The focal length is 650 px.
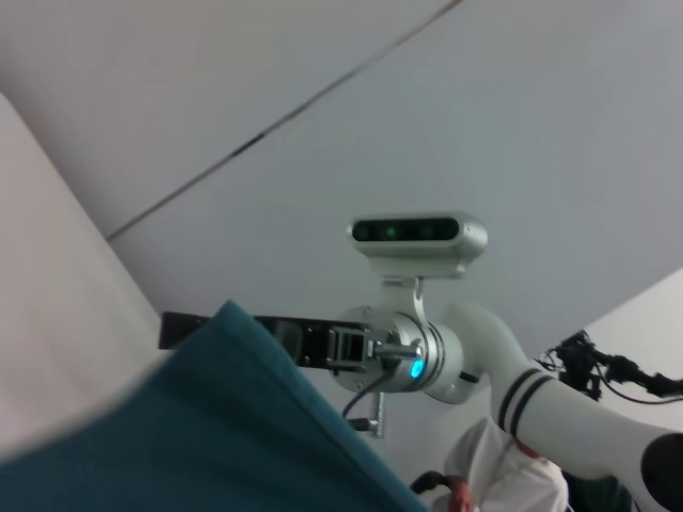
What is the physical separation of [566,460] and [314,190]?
379mm

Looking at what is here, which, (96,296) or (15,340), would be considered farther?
(96,296)

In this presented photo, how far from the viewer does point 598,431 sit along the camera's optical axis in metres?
0.462

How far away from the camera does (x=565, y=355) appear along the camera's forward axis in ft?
4.439

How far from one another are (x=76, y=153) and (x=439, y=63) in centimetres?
40.8

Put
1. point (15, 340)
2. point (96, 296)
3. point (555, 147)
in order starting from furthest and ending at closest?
point (555, 147), point (96, 296), point (15, 340)

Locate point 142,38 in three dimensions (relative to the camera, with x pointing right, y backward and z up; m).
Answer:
(-0.206, -0.704, 0.238)

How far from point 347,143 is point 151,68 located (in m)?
0.227

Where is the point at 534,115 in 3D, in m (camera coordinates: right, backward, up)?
(0.210, -0.690, 0.153)

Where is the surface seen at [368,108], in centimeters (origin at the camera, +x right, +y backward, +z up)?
(3.7, -69.9, 16.4)

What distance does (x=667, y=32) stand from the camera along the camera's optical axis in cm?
66.9

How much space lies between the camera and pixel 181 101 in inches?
28.01

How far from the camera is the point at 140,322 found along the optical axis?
63.9 centimetres

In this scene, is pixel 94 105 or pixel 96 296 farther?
pixel 94 105

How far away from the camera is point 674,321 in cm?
161.7

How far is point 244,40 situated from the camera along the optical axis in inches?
27.41

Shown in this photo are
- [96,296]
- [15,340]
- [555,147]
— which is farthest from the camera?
[555,147]

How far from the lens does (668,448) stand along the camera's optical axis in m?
0.422

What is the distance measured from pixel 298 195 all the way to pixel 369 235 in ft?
0.976

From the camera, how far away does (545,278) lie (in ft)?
2.351

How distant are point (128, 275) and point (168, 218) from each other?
0.086 metres

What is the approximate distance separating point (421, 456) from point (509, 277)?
23.4 centimetres
